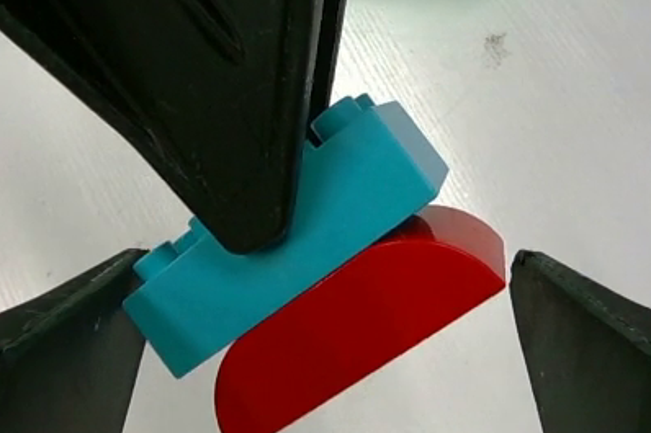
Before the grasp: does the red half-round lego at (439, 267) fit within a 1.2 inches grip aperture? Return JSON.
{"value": true}
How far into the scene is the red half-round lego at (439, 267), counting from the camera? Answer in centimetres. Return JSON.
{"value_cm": 11.1}
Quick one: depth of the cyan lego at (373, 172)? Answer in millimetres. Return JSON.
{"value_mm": 111}
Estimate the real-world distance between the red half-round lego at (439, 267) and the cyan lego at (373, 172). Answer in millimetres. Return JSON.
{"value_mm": 20}
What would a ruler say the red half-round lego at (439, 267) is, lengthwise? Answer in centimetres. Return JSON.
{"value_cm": 6.4}
